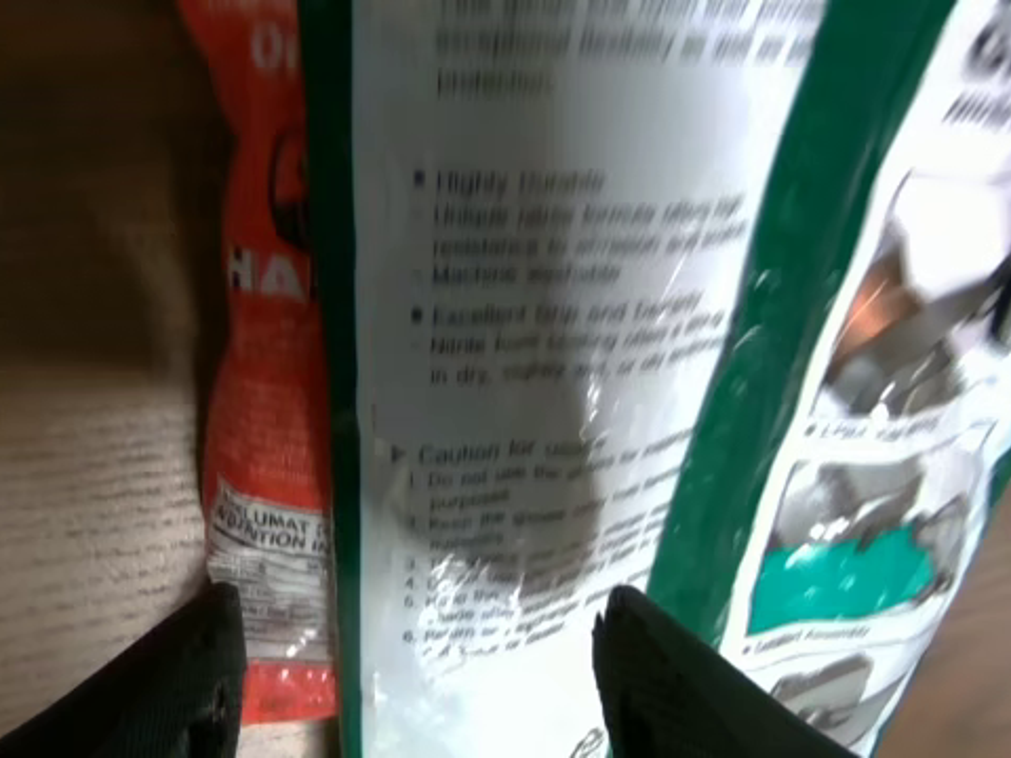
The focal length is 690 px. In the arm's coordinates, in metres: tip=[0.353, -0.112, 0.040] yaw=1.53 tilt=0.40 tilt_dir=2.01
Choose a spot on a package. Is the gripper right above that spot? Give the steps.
Package: pixel (268, 428)
Where the gripper would land: (373, 562)
Gap right in the picture ≈ -0.015 m
Gap up in the picture ≈ 0.023 m
Picture right, in the arm's axes = (cos(yaw), sin(yaw)) = (cos(1.53), sin(1.53)) = (0.041, 0.999)
Picture up, in the arm's axes = (-sin(yaw), cos(yaw)) = (-0.999, 0.041)
Move = gap right × picture right + gap up × picture up = -0.015 × (0.041, 0.999) + 0.023 × (-0.999, 0.041) = (-0.024, -0.014) m
New position = tip + move = (0.353, -0.112) + (-0.024, -0.014) = (0.329, -0.126) m
Length of the move = √((-0.024)² + (-0.014)²) = 0.028 m
Lined up (within 0.02 m)? 0.028 ≥ 0.02, so no
